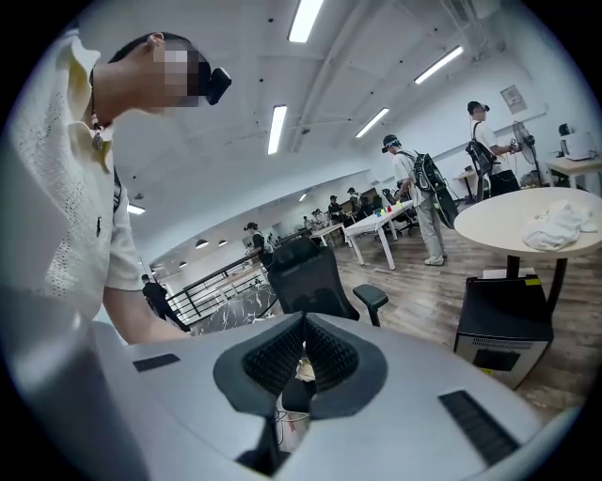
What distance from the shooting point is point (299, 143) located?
162.63 inches

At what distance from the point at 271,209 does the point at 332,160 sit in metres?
3.18

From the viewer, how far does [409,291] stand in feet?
4.82

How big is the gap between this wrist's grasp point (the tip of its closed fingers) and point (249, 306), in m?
1.29

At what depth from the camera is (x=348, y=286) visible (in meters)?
2.38

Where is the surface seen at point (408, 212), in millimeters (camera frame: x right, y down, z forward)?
(2667, -735, 2979)

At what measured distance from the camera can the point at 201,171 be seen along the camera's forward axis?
3.49 metres

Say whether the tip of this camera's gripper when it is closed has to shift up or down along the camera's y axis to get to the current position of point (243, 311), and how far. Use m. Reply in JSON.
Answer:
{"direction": "down", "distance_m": 0.567}

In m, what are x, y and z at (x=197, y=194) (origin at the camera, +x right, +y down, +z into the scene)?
(-3.176, -1.444, 3.600)

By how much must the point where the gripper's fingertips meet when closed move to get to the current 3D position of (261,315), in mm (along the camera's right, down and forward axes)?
(-292, 488, 848)

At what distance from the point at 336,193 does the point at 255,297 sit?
607.4cm

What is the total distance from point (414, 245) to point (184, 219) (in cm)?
601.5

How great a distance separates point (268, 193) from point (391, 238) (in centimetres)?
388.8

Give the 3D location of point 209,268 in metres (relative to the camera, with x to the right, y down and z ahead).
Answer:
(-3.973, 1.122, 5.403)

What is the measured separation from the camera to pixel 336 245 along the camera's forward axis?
18.548 ft

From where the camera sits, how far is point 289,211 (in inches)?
236.30

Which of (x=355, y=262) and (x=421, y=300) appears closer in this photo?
(x=421, y=300)

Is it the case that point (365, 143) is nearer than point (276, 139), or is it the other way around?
point (276, 139)

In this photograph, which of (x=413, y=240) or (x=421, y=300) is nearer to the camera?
(x=421, y=300)

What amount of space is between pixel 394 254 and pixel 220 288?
3.88m

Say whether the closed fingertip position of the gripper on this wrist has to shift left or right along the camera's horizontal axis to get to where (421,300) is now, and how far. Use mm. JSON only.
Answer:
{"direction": "right", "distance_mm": 1360}

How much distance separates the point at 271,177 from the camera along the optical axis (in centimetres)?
427.7

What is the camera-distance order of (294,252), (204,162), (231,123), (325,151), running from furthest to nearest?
(325,151) → (204,162) → (231,123) → (294,252)

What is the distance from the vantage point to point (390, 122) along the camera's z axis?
12.177 ft

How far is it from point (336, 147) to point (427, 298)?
5.85 m

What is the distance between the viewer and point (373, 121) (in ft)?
10.04

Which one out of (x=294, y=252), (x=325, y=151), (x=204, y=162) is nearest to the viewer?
(x=294, y=252)
